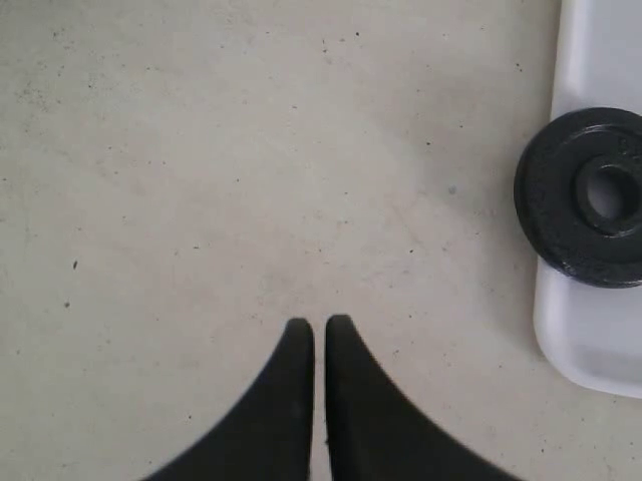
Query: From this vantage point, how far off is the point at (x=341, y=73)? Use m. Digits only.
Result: 0.298
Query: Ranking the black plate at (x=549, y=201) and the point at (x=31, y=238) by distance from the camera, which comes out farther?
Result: point at (x=31, y=238)
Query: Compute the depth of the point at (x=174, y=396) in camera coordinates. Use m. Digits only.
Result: 0.269
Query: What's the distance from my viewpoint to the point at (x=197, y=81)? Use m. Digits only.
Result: 0.303
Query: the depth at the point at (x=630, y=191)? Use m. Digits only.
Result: 0.252
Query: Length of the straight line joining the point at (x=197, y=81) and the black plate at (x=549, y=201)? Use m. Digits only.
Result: 0.211
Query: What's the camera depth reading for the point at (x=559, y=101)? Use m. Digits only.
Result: 0.282
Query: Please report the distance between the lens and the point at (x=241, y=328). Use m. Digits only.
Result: 0.273
